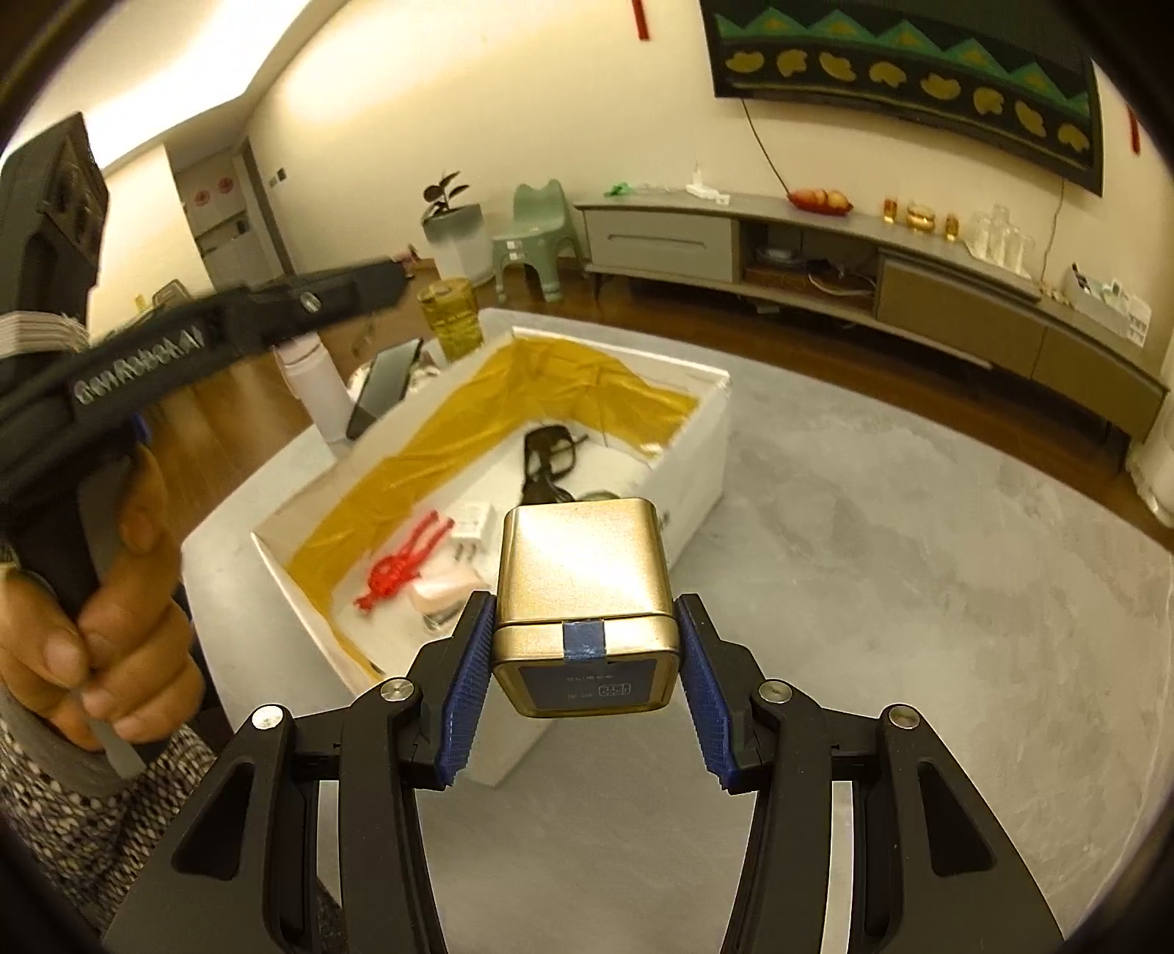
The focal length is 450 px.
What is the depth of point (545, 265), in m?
1.807
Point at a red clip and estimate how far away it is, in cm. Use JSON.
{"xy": [395, 569], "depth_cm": 36.7}
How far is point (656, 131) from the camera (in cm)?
138.9
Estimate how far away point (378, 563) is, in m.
0.373
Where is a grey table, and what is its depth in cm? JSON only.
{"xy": [916, 572], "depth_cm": 29.2}
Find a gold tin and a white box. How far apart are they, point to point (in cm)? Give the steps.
Gold tin: pixel (584, 580), depth ≈ 11.1 cm
White box: pixel (705, 439), depth ≈ 29.8 cm
Offset across the image ≈ 10.0 cm
Depth offset = 29.8 - 11.1 = 18.7 cm
Distance = √(offset across the image² + depth offset²) = √(10.0² + 18.7²) = 21.2 cm
